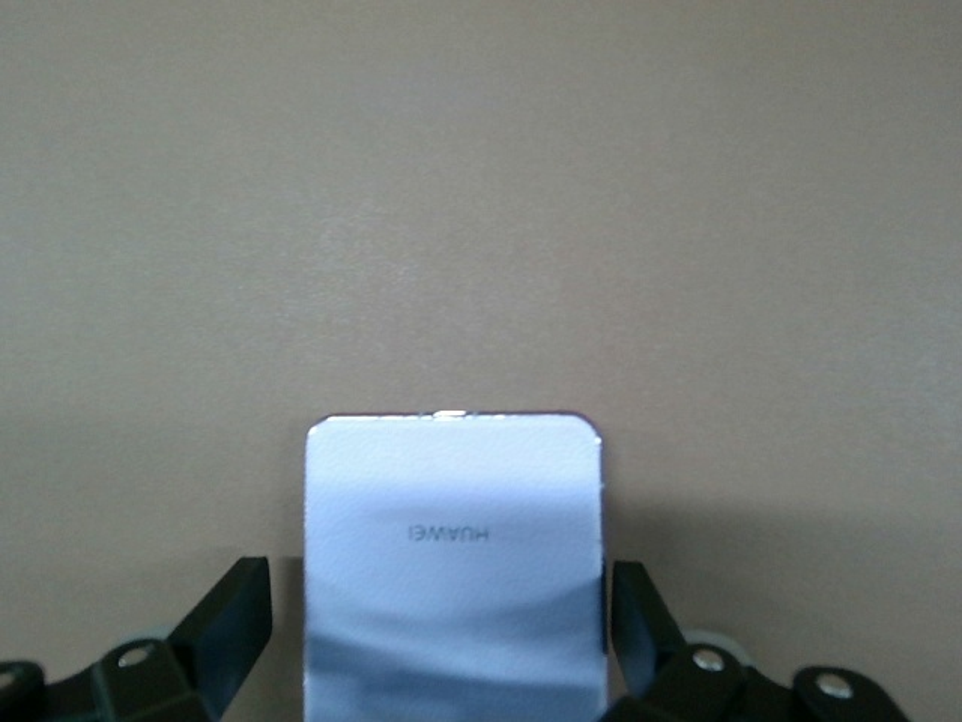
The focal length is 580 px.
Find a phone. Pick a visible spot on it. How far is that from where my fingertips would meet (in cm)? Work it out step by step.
Where the fingertips would meet: pixel (446, 575), depth: about 16.4 cm
Phone: pixel (456, 564), depth: about 14.0 cm
Forward = object depth - fingertip depth = 14.0 - 16.4 = -2.4 cm
Right of the fingertips: about 0.4 cm
Down from the fingertips: about -1.1 cm
Total distance = sqrt(forward^2 + right^2 + down^2) = sqrt((-2.4)^2 + 0.4^2 + (-1.1)^2) = 2.7 cm
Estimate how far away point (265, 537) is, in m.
0.162
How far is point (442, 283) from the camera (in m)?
0.166
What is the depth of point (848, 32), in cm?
16.8
